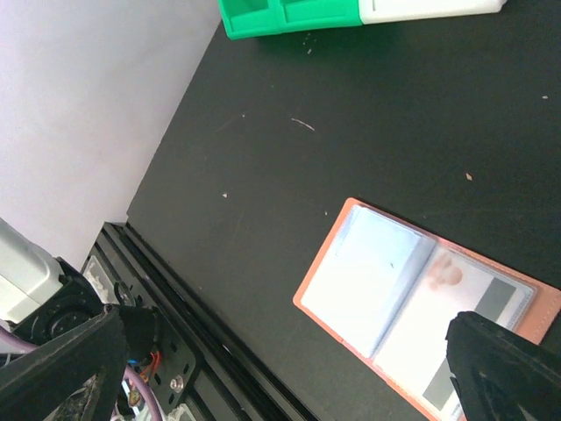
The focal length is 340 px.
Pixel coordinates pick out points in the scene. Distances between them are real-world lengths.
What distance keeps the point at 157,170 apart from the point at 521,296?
1.731 feet

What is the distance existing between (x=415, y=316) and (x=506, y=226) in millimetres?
81

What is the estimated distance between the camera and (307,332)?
28.6cm

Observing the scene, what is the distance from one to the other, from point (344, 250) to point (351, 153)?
96mm

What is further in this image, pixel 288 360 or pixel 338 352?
pixel 288 360

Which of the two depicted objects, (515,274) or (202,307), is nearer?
(515,274)

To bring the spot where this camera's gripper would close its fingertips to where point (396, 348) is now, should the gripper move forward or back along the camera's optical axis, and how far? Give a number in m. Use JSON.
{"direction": "forward", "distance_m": 0.132}

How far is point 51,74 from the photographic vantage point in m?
0.53

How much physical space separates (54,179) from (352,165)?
51.4 centimetres

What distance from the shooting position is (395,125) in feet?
0.96

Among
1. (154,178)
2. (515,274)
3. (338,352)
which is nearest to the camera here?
(515,274)

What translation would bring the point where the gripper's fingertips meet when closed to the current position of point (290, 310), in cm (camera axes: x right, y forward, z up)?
(0.9, 20.9, -5.5)

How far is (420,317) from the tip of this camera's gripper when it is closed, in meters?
0.16

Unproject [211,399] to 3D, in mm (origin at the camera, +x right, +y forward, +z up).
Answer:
(-62, 326, -180)

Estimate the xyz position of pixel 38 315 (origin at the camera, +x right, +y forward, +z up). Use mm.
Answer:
(-212, 302, -92)

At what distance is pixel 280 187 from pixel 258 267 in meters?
0.09

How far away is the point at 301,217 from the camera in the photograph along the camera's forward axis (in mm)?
330

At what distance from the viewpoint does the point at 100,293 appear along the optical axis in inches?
21.60

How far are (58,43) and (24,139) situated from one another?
156mm

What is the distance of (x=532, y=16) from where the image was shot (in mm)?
247

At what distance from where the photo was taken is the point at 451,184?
0.25 metres

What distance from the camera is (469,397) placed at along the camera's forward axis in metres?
0.08

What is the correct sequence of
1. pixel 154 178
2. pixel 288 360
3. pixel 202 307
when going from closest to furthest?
pixel 288 360
pixel 202 307
pixel 154 178

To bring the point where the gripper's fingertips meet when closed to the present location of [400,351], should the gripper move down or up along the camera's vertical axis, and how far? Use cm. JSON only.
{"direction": "down", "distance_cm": 5.9}

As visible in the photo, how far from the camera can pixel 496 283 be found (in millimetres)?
203

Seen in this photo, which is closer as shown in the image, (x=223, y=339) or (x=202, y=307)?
(x=223, y=339)

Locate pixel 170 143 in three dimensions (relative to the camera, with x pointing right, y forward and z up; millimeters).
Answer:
(-179, 577, 115)
